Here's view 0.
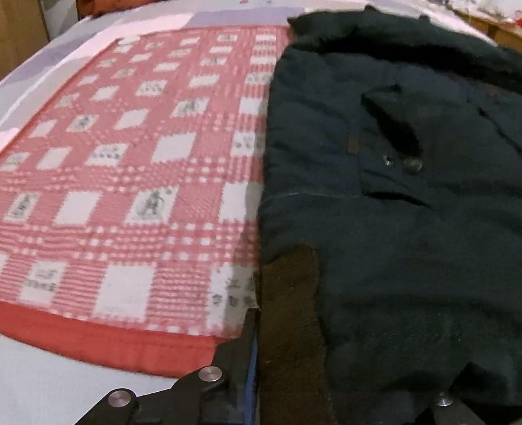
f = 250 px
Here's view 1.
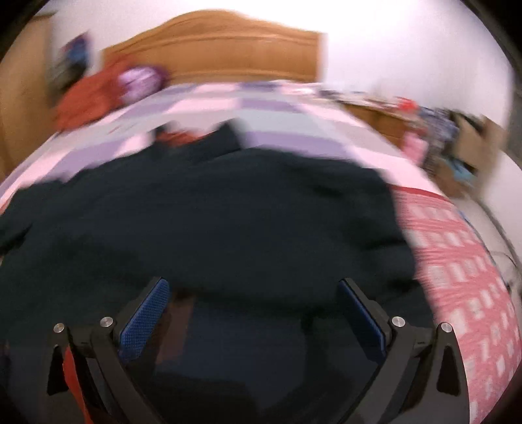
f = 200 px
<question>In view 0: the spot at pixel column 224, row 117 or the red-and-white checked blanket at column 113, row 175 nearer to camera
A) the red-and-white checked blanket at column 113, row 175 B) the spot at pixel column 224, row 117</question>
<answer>A</answer>
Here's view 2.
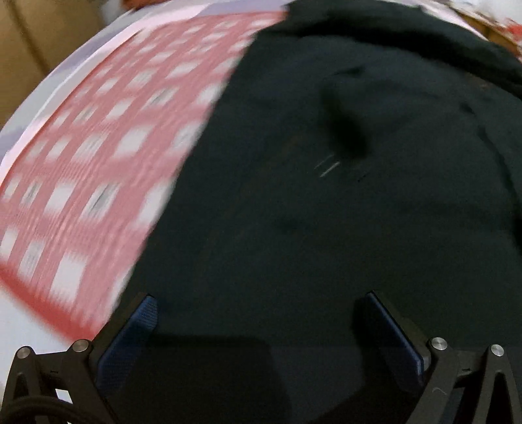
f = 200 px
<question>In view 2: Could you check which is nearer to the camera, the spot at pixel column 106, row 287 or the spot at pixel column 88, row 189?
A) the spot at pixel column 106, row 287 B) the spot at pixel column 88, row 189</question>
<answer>A</answer>
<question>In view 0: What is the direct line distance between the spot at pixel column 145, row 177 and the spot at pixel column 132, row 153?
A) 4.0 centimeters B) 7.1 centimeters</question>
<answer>A</answer>
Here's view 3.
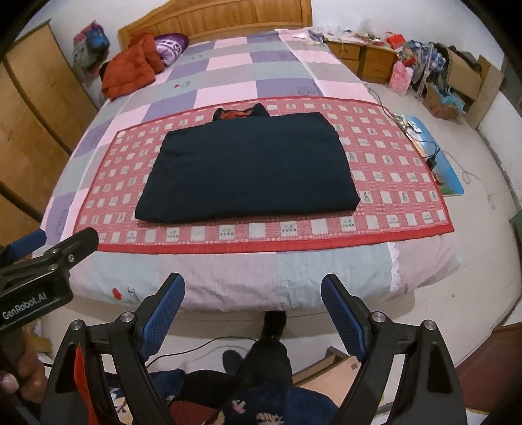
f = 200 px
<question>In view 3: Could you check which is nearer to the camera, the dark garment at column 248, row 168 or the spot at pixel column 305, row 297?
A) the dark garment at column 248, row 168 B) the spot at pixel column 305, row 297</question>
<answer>B</answer>
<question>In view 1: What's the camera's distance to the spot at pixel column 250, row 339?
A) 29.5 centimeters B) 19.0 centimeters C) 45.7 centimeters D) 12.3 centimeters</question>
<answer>D</answer>
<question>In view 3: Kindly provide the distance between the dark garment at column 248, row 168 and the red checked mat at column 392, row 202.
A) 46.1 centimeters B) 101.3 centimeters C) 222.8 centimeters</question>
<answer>A</answer>
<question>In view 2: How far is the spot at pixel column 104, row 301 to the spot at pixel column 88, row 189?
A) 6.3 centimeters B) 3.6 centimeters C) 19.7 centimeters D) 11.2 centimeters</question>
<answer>D</answer>
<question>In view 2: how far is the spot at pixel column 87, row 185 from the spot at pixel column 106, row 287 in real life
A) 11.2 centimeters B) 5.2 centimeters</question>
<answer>A</answer>
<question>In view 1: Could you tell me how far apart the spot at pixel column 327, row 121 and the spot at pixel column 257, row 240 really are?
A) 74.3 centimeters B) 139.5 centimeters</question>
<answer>A</answer>
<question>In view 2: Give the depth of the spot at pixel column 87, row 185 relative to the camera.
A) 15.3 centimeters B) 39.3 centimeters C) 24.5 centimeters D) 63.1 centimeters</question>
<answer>A</answer>
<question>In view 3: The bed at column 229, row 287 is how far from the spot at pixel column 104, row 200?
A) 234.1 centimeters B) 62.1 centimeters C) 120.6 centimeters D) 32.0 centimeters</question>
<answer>B</answer>
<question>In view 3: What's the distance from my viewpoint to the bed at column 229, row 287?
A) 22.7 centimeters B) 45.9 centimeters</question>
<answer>B</answer>
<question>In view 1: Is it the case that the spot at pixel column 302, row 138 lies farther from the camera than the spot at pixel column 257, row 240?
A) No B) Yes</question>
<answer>B</answer>
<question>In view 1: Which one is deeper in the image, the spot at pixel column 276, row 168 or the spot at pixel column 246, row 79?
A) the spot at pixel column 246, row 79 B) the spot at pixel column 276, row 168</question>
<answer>A</answer>
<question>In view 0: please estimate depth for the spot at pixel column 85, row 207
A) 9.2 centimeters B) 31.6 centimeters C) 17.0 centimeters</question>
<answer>C</answer>
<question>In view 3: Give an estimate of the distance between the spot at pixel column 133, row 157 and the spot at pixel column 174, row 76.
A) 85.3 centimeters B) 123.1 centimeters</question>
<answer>A</answer>
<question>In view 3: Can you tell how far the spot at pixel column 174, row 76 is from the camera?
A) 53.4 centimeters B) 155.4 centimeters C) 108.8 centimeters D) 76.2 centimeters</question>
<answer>C</answer>
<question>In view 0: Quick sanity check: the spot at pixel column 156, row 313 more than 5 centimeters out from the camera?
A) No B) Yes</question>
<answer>B</answer>
